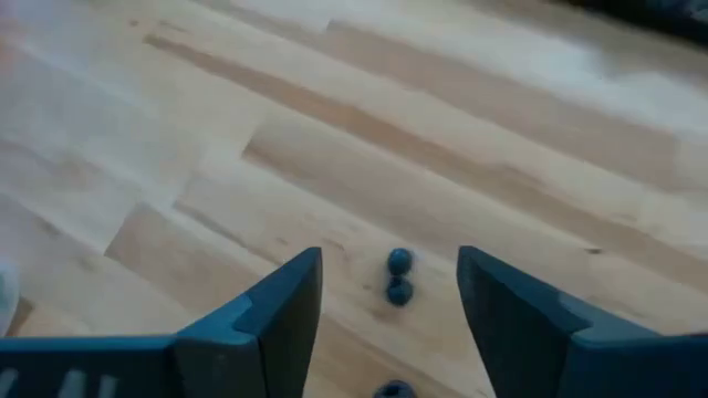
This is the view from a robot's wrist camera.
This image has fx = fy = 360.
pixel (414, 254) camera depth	20.2 centimeters.
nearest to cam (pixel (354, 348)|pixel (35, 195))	Pixel (354, 348).
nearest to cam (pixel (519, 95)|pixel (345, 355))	Pixel (345, 355).
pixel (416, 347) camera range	19.0 centimeters.
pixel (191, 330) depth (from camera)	6.1 centimeters.
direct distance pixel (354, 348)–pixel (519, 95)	18.1 centimeters.
